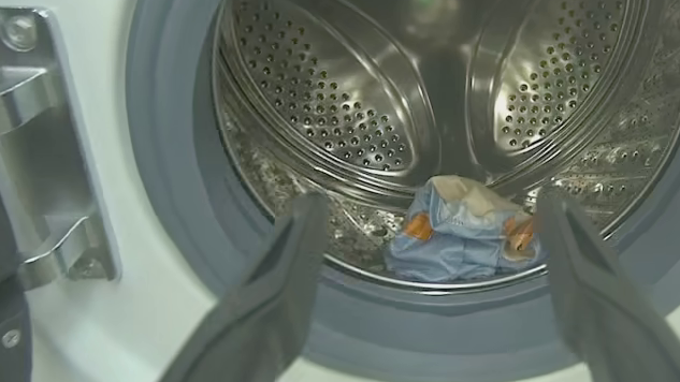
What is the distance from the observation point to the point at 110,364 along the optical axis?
0.331 metres

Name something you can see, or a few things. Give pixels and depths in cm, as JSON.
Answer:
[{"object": "drum", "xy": [448, 37], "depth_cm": 54.5}]

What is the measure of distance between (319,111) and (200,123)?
1.157 feet

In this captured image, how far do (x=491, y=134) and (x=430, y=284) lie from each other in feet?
0.893

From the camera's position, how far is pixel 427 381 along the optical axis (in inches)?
13.82

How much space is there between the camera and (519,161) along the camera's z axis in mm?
651

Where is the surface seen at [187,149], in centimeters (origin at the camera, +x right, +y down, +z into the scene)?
(-7.0, -2.0, 26.5)

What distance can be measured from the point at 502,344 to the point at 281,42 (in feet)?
1.255

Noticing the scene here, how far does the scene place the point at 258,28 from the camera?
567mm

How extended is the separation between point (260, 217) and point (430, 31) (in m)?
0.291

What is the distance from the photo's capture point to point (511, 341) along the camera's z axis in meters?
0.341

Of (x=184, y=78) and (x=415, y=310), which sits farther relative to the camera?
(x=415, y=310)

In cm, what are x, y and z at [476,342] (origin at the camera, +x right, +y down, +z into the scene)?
(8.7, 9.7, 34.8)

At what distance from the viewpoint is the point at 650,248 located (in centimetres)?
32.2

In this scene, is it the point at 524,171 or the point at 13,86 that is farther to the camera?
the point at 524,171

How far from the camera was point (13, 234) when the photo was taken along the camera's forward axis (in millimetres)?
243

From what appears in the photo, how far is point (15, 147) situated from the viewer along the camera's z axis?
0.822 feet

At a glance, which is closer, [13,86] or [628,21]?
[13,86]
